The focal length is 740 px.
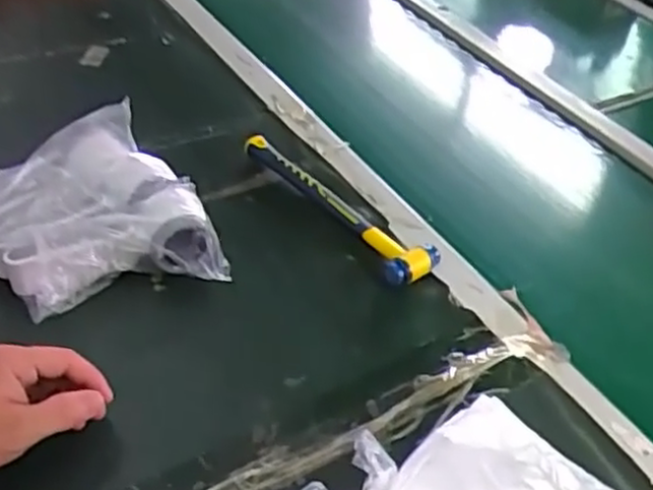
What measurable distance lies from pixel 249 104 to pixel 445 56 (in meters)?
1.84

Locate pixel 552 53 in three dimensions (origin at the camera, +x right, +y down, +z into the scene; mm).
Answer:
(497, -420, 1617)

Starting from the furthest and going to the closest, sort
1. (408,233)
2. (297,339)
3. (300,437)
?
(408,233)
(297,339)
(300,437)

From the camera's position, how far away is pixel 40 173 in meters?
0.67

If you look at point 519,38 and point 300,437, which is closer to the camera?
point 300,437

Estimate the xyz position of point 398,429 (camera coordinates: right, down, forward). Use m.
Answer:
(0.054, 0.137, 0.550)

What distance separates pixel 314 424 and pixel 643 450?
0.25 m

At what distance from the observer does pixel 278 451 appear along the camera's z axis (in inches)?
21.08

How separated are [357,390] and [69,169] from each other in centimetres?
33.0

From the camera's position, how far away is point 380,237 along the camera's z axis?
69.1 centimetres

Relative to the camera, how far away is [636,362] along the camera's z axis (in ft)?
3.05

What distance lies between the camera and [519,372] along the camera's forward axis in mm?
593

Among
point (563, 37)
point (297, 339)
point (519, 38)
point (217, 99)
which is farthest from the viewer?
point (519, 38)

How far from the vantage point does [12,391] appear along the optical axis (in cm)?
48.2

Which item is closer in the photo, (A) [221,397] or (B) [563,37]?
(A) [221,397]

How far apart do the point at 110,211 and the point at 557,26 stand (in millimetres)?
1027

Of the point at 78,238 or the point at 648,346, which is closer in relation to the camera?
the point at 78,238

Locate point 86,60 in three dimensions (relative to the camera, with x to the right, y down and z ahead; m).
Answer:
(-0.292, -0.225, 0.915)

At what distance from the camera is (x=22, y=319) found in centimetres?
61.9

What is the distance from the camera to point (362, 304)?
0.64 metres

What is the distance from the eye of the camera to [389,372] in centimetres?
59.2

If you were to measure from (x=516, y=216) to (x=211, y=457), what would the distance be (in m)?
1.08

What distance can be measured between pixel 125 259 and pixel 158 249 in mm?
30
